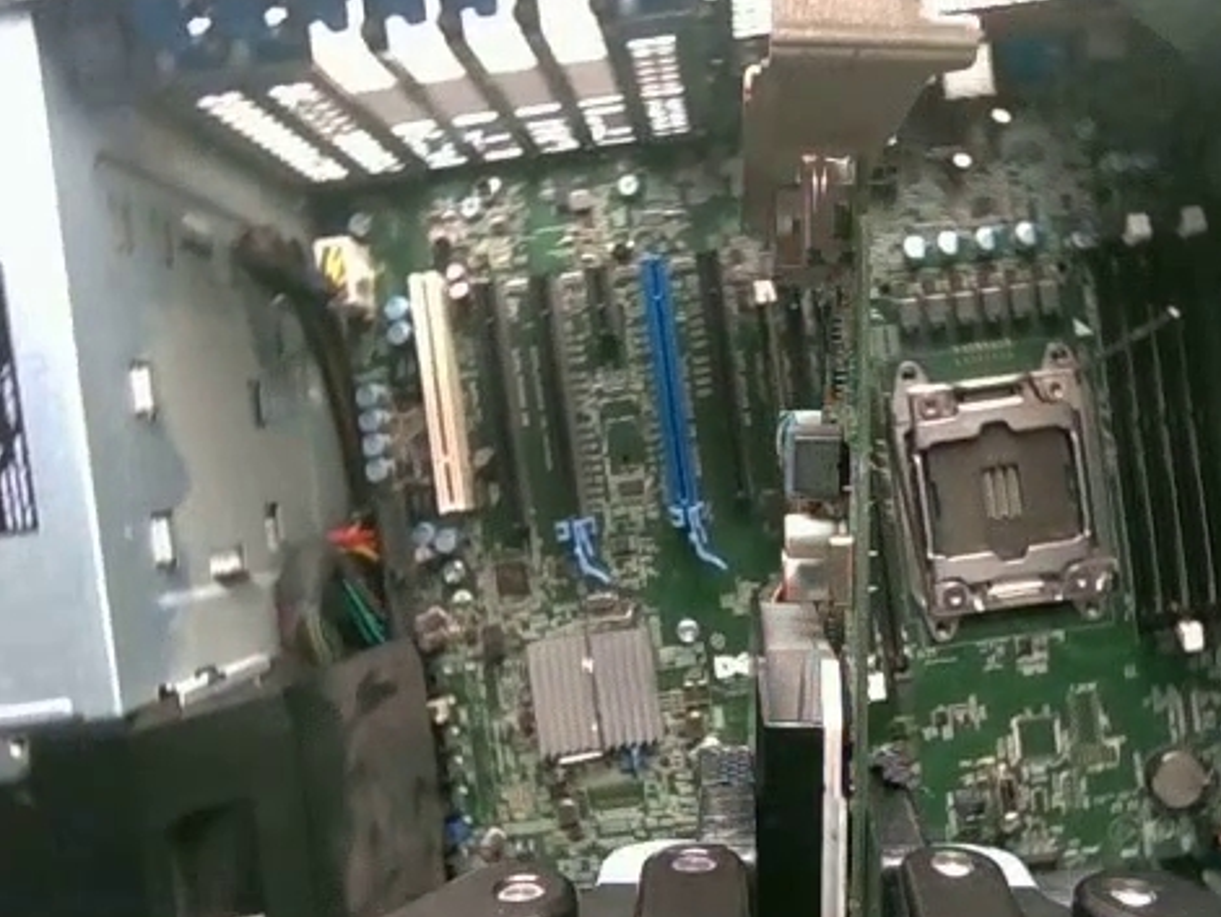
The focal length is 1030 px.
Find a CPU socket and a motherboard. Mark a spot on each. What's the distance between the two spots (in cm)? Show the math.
CPU socket: pixel (998, 468), depth ~ 37.6 cm
Motherboard: pixel (593, 383), depth ~ 37.7 cm
Gap across the image ~ 15.2 cm
Depth gap = 37.7 - 37.6 = 0.1 cm
Distance = sqrt(gap across the image**2 + depth gap**2) = sqrt(15.2**2 + 0.1**2) = 15.2 cm
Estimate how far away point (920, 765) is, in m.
0.377
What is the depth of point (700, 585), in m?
0.376
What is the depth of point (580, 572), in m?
0.375
